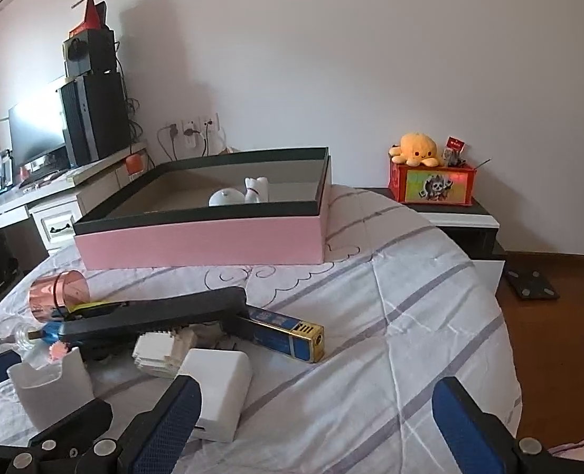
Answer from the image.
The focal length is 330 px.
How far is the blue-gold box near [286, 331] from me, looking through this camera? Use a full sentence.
The blue-gold box near [286, 331] appears at a camera distance of 19 centimetres.

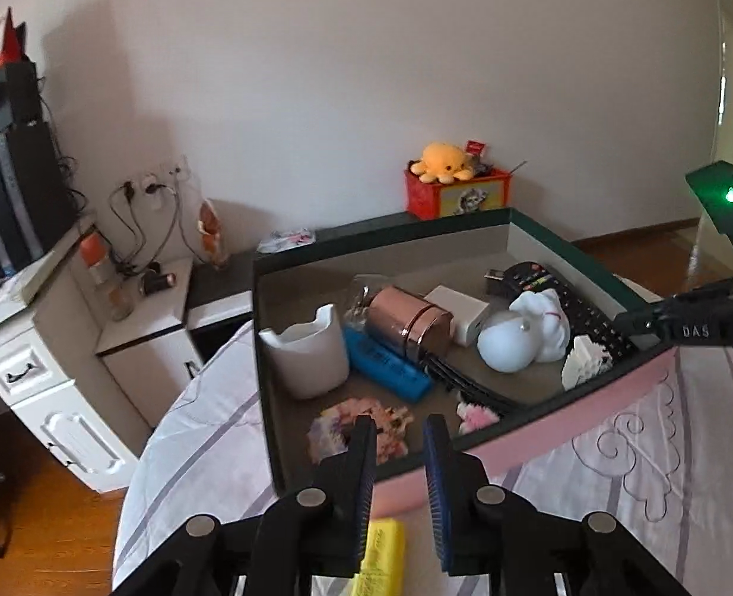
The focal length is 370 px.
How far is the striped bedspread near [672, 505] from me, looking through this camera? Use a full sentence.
The striped bedspread near [672, 505] appears at a camera distance of 14 centimetres.

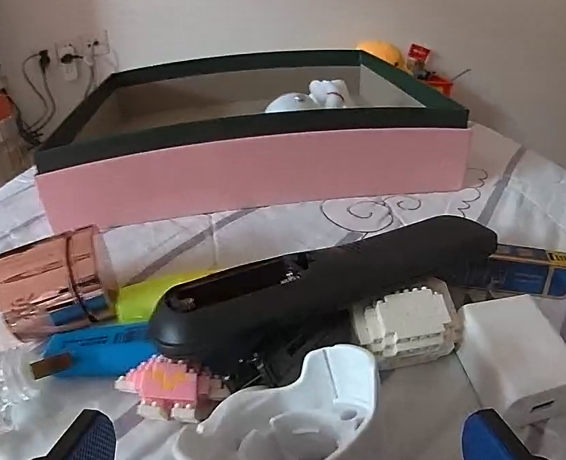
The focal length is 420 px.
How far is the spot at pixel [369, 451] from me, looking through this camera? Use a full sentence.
The spot at pixel [369, 451] appears at a camera distance of 9 centimetres.

